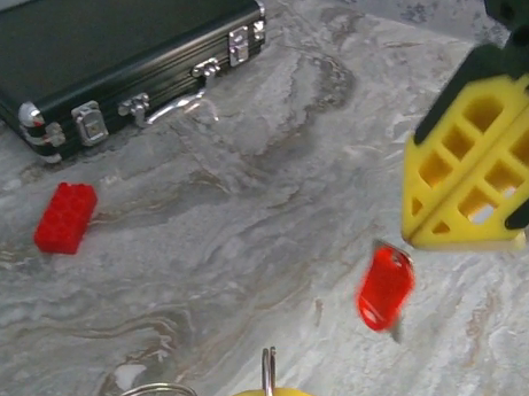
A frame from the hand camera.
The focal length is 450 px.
**Question:** Which of the red key at (388,282) or the red studded block at (64,222) would come nearer the other if slid rightward in the camera's view?
A: the red studded block
B: the red key
**Answer:** A

**Question:** Listing them left to right as the camera sees them, which should I name first, the red studded block at (64,222) or the red key at (388,282)?
A: the red studded block
B: the red key
**Answer:** A

**Question:** If the red studded block at (64,222) were tagged 'small' and the red key at (388,282) tagged 'large', would the tags be wrong?
A: no
B: yes
**Answer:** B

**Question:** Which one would be too big for the other's tight-fitting case, the red key at (388,282) or the red studded block at (64,222)?
A: the red key
B: the red studded block
**Answer:** B

